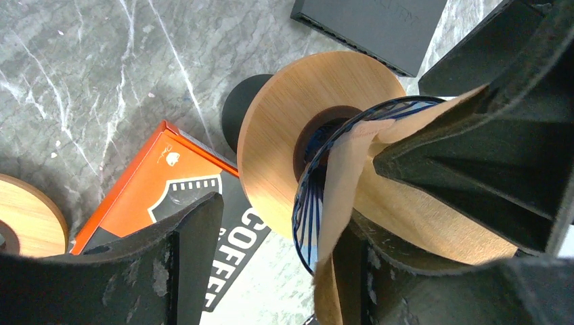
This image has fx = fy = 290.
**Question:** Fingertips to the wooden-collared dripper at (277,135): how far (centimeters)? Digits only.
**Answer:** 3.4

